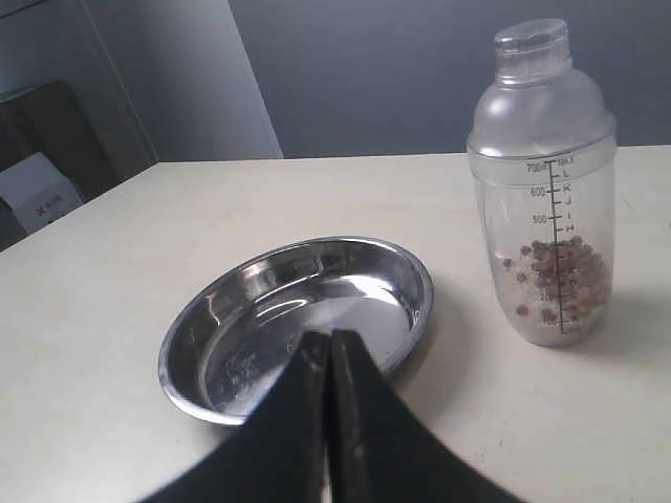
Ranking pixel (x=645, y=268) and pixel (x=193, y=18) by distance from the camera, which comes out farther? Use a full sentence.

Comparing pixel (x=193, y=18) and pixel (x=645, y=268), the more distant object is pixel (x=193, y=18).

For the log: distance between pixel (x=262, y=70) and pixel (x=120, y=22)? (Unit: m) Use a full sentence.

Between pixel (x=262, y=70) and pixel (x=120, y=22), the distance is 0.59 m.

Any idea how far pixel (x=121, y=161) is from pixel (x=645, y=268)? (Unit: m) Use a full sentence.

The vector from pixel (x=121, y=161) to pixel (x=645, y=268) has a length of 1.89 m.

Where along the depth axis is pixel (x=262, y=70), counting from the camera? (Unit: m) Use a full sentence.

The camera sees pixel (x=262, y=70) at a depth of 1.26 m.

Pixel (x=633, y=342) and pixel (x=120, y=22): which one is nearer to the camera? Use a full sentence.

Of pixel (x=633, y=342) and pixel (x=120, y=22), the one in front from the camera's view is pixel (x=633, y=342).

